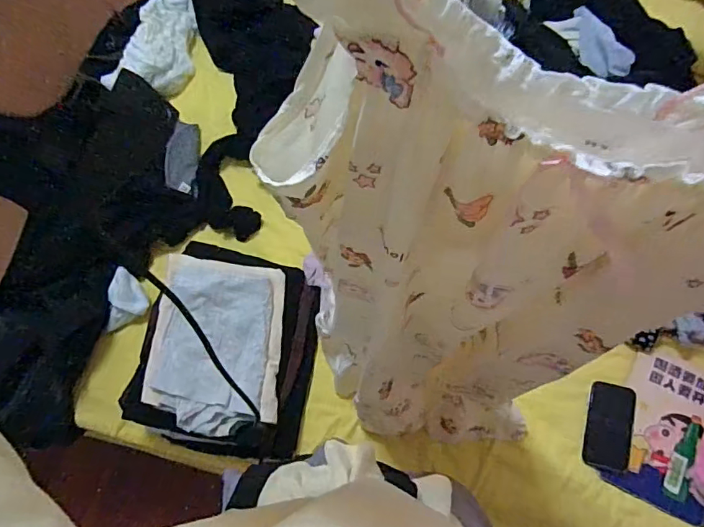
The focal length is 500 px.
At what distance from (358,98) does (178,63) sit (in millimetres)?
1118

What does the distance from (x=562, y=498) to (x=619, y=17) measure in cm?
89.2

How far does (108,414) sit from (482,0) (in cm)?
111.5

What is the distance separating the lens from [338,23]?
0.698 feet

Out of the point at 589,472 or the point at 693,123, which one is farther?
the point at 589,472

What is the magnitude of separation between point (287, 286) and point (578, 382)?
1.861 ft

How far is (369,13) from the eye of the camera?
20.6 centimetres

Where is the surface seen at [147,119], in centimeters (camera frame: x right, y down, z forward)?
(-41.4, -29.2, 101.0)

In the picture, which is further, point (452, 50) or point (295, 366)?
point (295, 366)

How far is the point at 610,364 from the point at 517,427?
22.5 cm

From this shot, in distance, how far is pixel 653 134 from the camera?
255 millimetres

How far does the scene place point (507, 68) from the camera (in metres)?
0.256

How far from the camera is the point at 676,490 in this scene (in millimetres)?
868

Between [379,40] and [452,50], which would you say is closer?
[379,40]

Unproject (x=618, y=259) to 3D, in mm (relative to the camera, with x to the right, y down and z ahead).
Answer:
(156, -2, 293)

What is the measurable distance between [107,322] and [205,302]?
0.255 metres

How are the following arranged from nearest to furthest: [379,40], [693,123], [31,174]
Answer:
[379,40] < [693,123] < [31,174]

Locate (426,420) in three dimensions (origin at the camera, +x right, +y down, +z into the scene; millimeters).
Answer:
(129, 274, 871)

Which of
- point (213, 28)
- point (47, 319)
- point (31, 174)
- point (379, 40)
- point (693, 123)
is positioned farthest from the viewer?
point (213, 28)

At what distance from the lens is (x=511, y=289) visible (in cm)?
35.9

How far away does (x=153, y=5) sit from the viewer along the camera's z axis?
3.965ft

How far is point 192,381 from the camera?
0.824m

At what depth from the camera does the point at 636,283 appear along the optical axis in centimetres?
30.4
